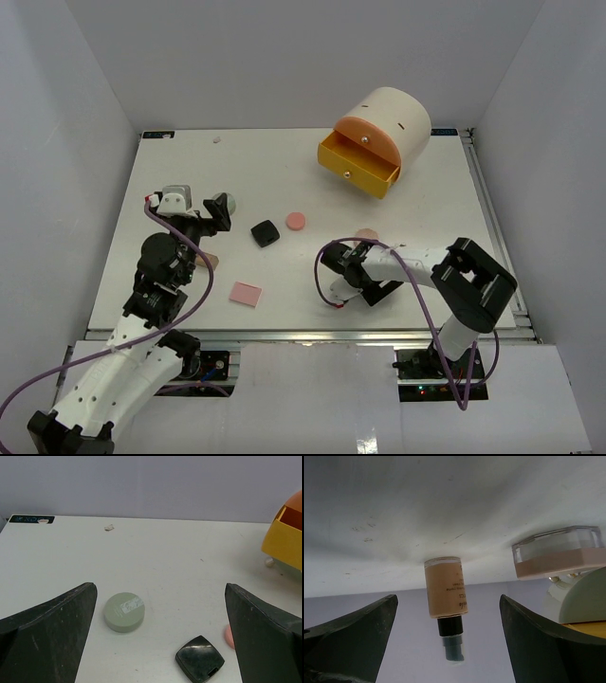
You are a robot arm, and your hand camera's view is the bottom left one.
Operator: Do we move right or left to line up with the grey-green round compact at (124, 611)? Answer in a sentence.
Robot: With the gripper as reference, the grey-green round compact at (124, 611) sits to the left.
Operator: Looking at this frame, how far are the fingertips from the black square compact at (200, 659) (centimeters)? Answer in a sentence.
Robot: Right now, the black square compact at (200, 659) is 30.0 centimeters from the gripper tips.
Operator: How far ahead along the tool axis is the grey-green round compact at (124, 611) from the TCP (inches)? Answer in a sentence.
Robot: The remaining forward travel before the fingers are even with the grey-green round compact at (124, 611) is 5.0 inches.
